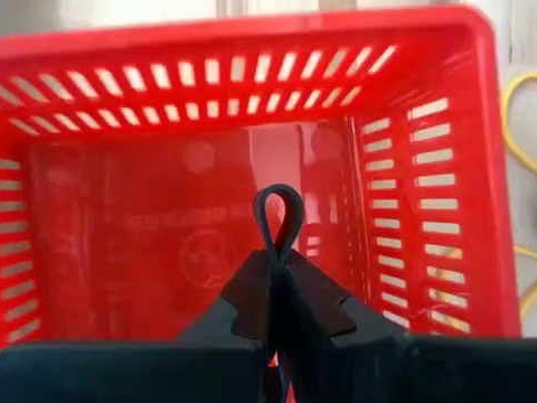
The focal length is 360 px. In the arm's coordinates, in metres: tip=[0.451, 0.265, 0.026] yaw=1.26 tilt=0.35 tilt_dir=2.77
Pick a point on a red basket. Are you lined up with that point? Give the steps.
Red basket: at (418, 146)
Spot straight below the gripper: (267, 255)
Gap right in the image ≈ 0.044 m
Gap up in the image ≈ 0.036 m
Image right, in the arm's axes = (cos(yaw), sin(yaw)) = (cos(1.26), sin(1.26)) = (0.306, 0.952)
Image up, in the arm's axes = (-sin(yaw), cos(yaw)) = (-0.952, 0.306)
Move = gap right × image right + gap up × image up = 0.044 × (0.306, 0.952) + 0.036 × (-0.952, 0.306) = (-0.021, 0.053) m
Target = tip + move = (0.451, 0.265) + (-0.021, 0.053) = (0.430, 0.318) m
Length of the move = √((-0.021)² + 0.053²) = 0.057 m
Lined up (within 0.02 m)? 0.057 ≥ 0.02, so no
